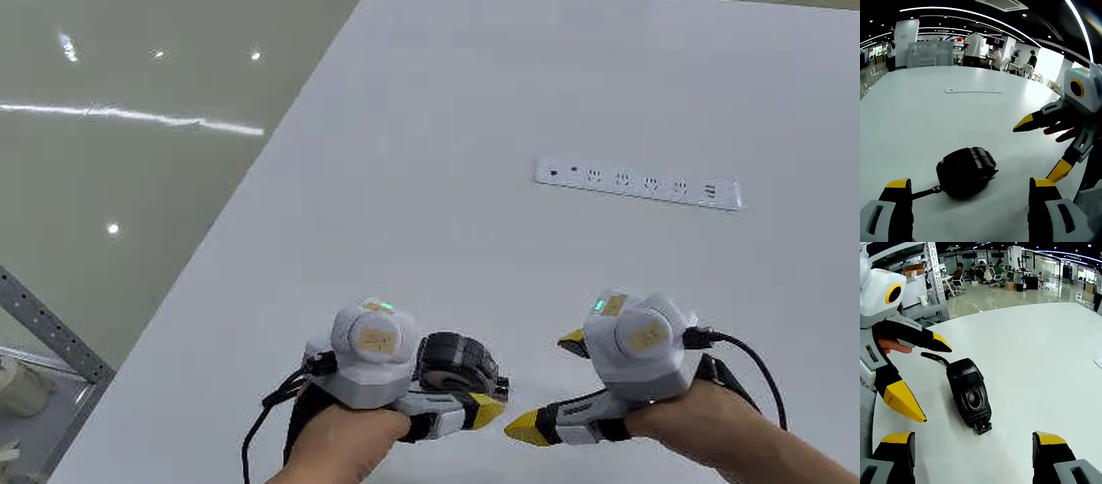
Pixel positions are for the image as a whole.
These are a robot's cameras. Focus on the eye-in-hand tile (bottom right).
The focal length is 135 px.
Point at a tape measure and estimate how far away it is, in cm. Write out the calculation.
Location: (968, 392)
Endpoints: (953, 393), (981, 375)
Span in the image = √((981 − 953)² + (393 − 375)²) = 33 px
Actual span ≈ 4.6 cm
Distance = focal length × actual span ÷ span in the image = 135 × 4.6 ÷ 33 = 18.8 cm
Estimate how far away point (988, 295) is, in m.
3.62
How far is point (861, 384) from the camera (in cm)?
26.1
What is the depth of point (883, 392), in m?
0.11
